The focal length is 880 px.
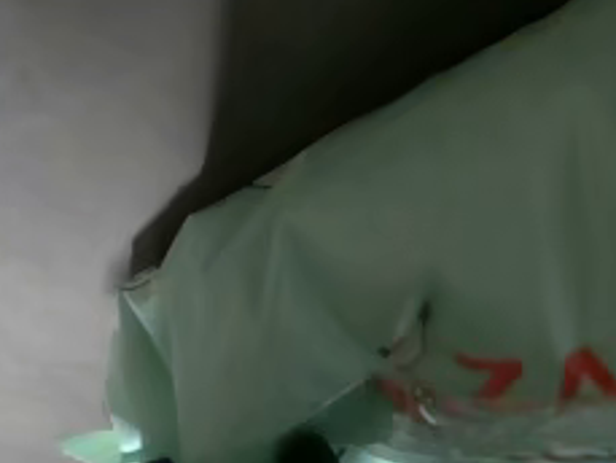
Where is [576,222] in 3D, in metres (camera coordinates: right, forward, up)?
(0.021, 0.070, 0.001)

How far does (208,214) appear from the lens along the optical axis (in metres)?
0.086

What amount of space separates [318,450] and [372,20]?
0.041 meters

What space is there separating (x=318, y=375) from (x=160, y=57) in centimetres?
3.1

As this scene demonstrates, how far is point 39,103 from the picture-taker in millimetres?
74

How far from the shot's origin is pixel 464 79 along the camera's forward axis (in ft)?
0.251

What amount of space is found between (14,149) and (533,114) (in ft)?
0.148

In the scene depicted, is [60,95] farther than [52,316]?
No

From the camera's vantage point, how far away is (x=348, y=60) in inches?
3.09

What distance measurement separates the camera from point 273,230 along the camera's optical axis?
0.263 ft

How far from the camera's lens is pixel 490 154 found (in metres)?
0.073

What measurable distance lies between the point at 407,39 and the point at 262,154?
18mm

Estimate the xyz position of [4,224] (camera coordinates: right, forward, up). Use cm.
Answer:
(-3.0, 8.4, 0.1)

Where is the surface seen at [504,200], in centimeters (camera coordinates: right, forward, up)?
(1.6, 7.3, 0.3)

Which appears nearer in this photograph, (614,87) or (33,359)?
(614,87)

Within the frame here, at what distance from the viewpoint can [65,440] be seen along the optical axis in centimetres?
11.8

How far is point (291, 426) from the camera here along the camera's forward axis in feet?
0.269

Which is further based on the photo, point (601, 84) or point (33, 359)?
point (33, 359)

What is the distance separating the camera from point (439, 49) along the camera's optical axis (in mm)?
80

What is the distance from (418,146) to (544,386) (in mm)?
22
